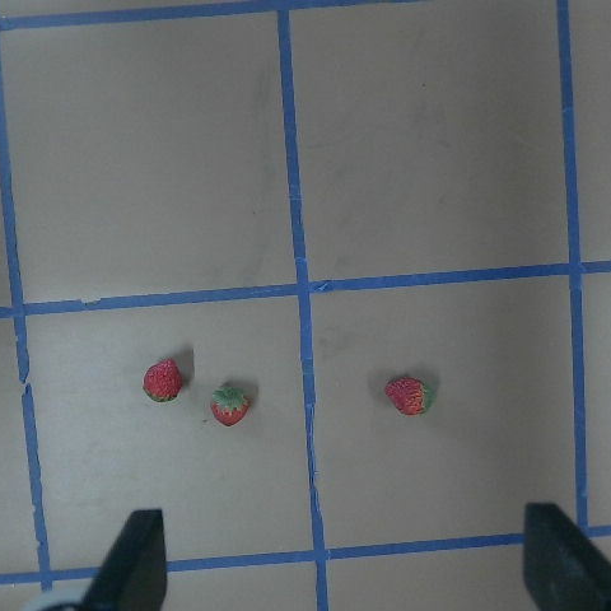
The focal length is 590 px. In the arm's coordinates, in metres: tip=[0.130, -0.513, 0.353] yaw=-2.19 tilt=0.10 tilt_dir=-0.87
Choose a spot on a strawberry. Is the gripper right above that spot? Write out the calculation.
Strawberry: at (162, 378)
Going straight down, the gripper lands at: (304, 372)
Error right in the image: about -0.118 m
Error up in the image: about 0.002 m
Image right, in the arm's axes = (cos(yaw), sin(yaw)) = (cos(-2.19), sin(-2.19)) = (-0.580, -0.814)
Image up, in the arm's axes = (-sin(yaw), cos(yaw)) = (0.814, -0.580)
Move = error right * image right + error up * image up = -0.118 * (-0.580, -0.814) + 0.002 * (0.814, -0.580) = (0.070, 0.095) m
Target = tip + move = (0.130, -0.513) + (0.070, 0.095) = (0.200, -0.418) m
Length of the move = sqrt(0.070^2 + 0.095^2) = 0.118 m
Lined up (within 0.02 m)? 0.118 >= 0.02, so no
